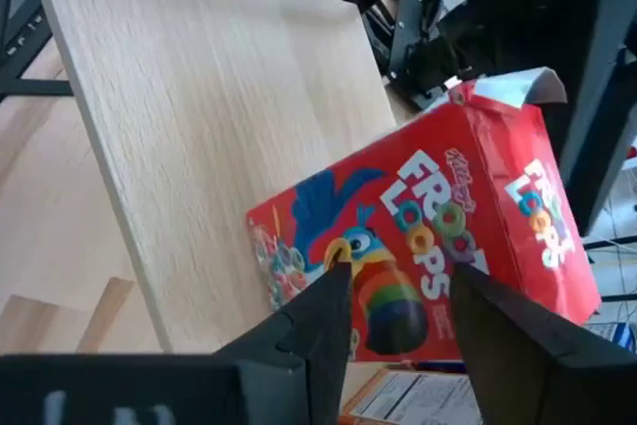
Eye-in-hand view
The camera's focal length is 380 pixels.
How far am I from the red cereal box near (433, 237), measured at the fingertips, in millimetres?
15 millimetres
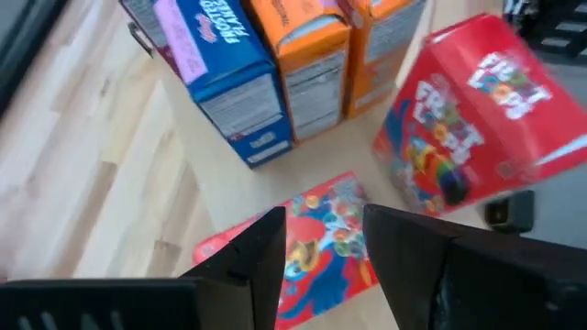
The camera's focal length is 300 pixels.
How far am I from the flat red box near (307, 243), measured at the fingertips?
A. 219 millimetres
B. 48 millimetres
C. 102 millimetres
C
